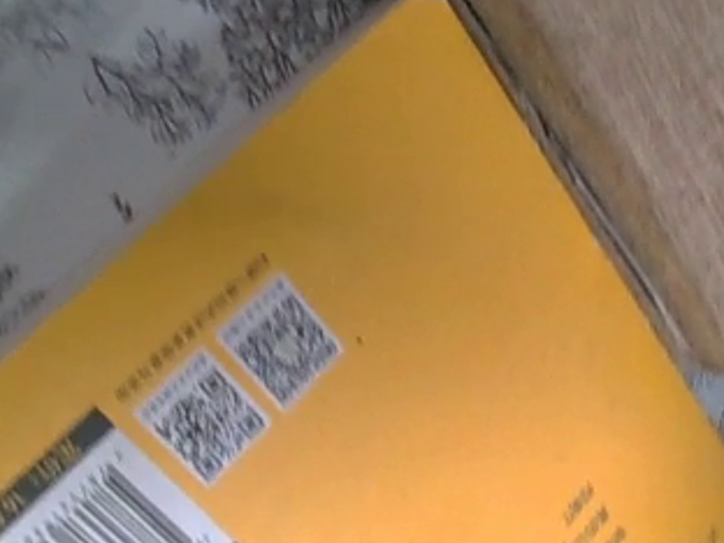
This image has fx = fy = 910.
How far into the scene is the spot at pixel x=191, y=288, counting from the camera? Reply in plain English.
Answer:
Estimated at 14.1 cm.
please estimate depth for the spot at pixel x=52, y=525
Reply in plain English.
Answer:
13.4 cm from the camera.
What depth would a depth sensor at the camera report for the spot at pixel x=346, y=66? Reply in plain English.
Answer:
It's roughly 15.1 cm from the lens.
